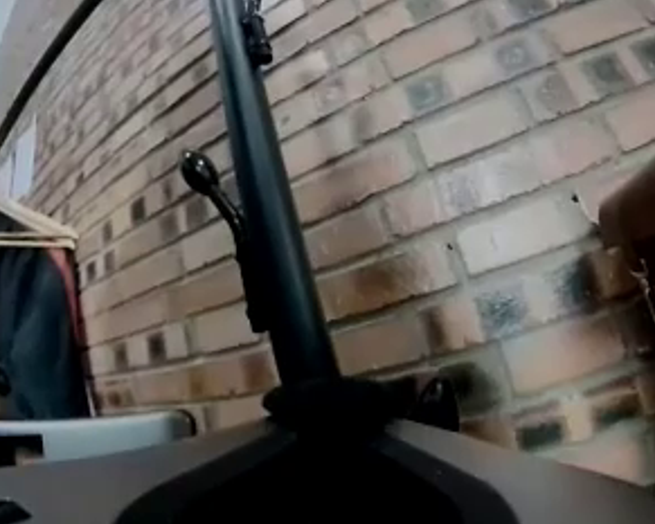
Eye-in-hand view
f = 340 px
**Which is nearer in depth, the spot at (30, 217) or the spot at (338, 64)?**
The spot at (30, 217) and the spot at (338, 64) differ in depth, and the closer of them is the spot at (338, 64).

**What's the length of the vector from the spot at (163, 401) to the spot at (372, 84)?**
Measured point to point, the spot at (163, 401) and the spot at (372, 84) are 565 mm apart.

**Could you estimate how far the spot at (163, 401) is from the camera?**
In this image, the depth of the spot at (163, 401) is roughly 513 mm.

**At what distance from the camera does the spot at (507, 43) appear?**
From where the picture was taken, the spot at (507, 43) is about 311 mm away.

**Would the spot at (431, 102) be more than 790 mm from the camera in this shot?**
No

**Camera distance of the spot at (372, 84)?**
The camera depth at the spot at (372, 84) is 381 mm.

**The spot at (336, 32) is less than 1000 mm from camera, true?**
Yes

